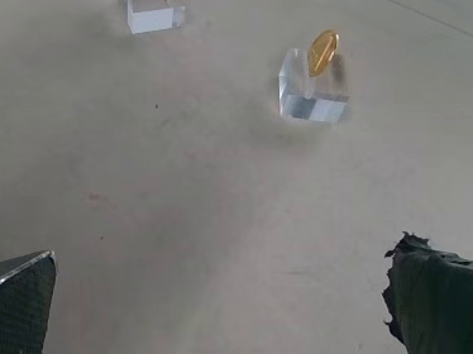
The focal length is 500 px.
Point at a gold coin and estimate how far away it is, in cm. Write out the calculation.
Location: (325, 46)
Edge pixels: (310, 72), (333, 30)
Apparent size = √((333 - 310)² + (72 - 30)²) = 48 px
Real size ≈ 2.3 cm
Distance = focal length · real size / apparent size = 500 · 2.3 / 48 = 24.0 cm
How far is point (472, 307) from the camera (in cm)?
7.5
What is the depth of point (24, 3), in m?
0.25
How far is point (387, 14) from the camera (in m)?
0.29
